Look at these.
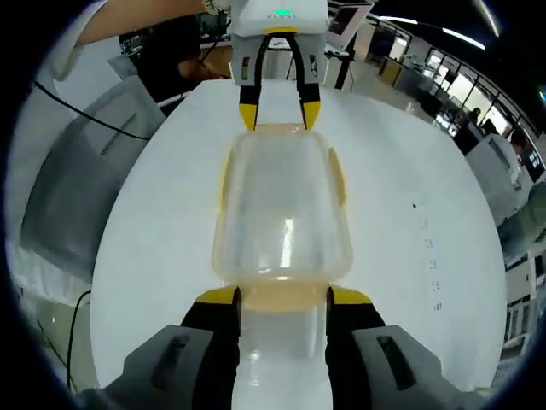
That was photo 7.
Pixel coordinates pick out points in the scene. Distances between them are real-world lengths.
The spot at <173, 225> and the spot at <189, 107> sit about 0.358 m from each other.
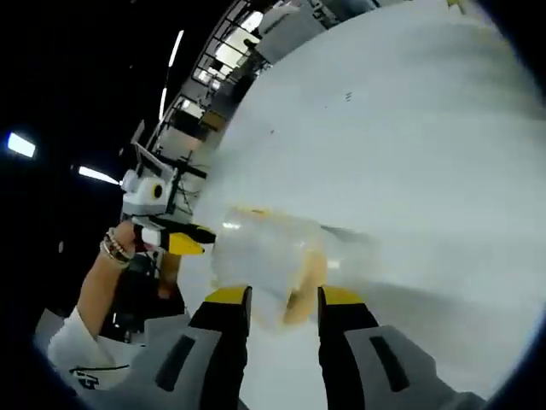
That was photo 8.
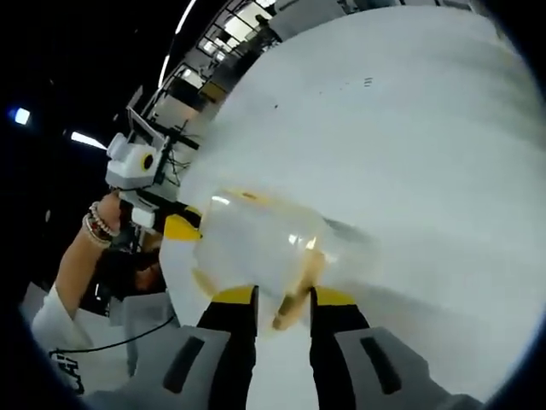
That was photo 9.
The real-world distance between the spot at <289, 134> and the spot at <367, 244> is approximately 0.227 m.
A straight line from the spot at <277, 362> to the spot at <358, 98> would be 0.386 m long.
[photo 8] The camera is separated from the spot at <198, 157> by 5.397 m.
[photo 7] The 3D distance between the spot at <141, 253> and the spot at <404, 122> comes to 0.833 m.
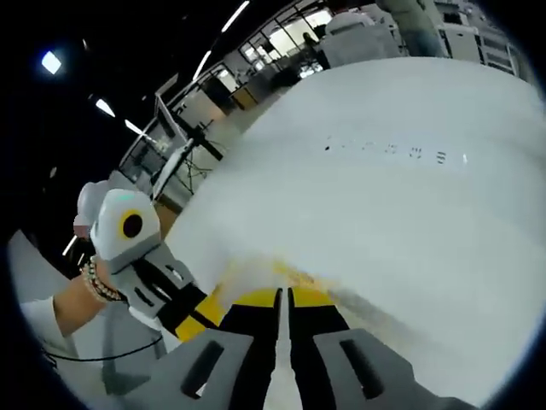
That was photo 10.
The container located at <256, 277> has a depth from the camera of 0.257 m.
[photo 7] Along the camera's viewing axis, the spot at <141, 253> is 0.206 m out.
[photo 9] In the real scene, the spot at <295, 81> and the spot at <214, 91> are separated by 5.376 m, point to point.
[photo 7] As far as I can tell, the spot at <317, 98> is 0.178 m from the camera.
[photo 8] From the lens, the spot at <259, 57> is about 3.722 m away.
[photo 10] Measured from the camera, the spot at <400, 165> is 0.213 m away.
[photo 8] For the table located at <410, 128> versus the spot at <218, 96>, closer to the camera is the table located at <410, 128>.
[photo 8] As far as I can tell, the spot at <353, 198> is 0.203 m from the camera.
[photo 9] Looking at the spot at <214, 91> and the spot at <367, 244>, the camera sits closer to the spot at <367, 244>.
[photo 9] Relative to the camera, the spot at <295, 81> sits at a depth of 0.364 m.
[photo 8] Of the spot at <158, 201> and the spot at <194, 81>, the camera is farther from the spot at <194, 81>.
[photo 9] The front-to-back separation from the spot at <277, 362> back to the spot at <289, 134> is 0.134 m.
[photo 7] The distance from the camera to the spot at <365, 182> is 0.312 m.
